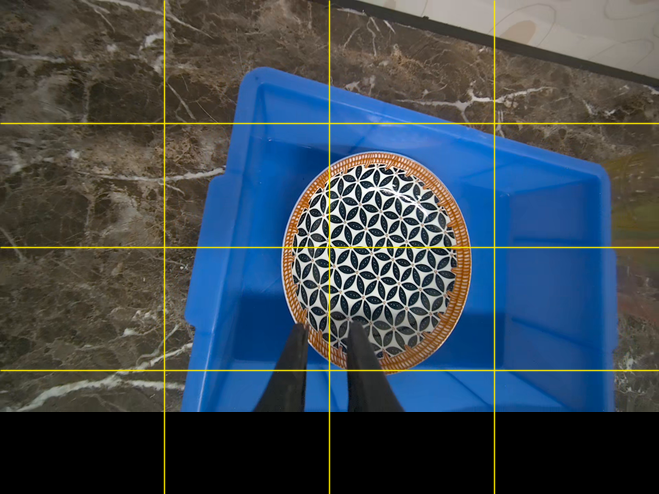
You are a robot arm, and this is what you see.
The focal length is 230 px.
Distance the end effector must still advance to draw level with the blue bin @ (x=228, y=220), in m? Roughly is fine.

The approach-axis offset between the TCP and the blue bin @ (x=228, y=220) is 0.07 metres.

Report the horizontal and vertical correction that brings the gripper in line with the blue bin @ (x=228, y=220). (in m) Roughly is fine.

The end effector points straight at the blue bin @ (x=228, y=220) after shifting 0.06 metres to the left and 0.01 metres up.

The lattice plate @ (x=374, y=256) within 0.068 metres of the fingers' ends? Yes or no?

no

